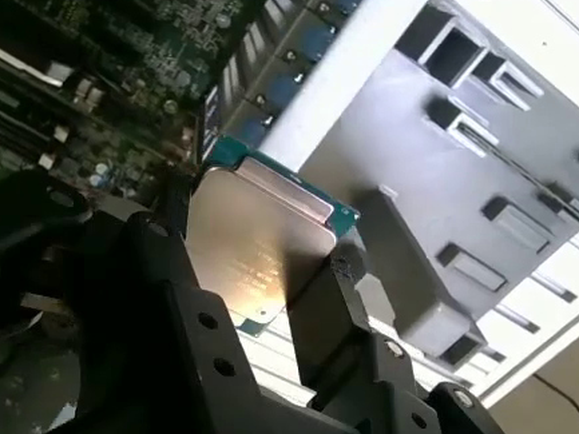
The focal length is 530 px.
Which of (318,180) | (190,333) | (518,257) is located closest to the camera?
(190,333)

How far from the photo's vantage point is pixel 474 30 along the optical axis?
32.0 cm

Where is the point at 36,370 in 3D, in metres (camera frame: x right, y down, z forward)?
(-0.171, 0.104, 0.335)

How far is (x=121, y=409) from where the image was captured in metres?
0.071

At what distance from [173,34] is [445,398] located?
257 millimetres

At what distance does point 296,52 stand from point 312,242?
0.300 feet

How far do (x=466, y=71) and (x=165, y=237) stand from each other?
25.7cm

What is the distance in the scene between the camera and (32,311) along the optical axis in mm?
93

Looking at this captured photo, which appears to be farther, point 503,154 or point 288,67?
point 503,154

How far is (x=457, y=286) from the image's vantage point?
1.430ft

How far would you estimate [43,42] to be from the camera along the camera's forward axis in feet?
0.965

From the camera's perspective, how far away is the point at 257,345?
450 mm

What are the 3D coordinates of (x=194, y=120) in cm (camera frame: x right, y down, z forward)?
(-5.5, -5.5, 30.4)

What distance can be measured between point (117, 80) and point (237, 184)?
208 millimetres

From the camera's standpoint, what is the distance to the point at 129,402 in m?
0.073

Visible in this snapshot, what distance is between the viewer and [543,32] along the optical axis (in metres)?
0.362

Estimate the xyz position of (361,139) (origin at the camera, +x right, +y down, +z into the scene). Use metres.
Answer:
(0.048, -0.052, 0.369)

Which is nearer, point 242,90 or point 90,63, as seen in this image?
point 242,90

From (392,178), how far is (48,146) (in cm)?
23.0

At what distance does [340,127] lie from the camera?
1.191 feet

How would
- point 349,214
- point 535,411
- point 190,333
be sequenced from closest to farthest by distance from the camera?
1. point 190,333
2. point 349,214
3. point 535,411

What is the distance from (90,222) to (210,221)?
0.039 metres

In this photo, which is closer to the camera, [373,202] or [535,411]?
[373,202]
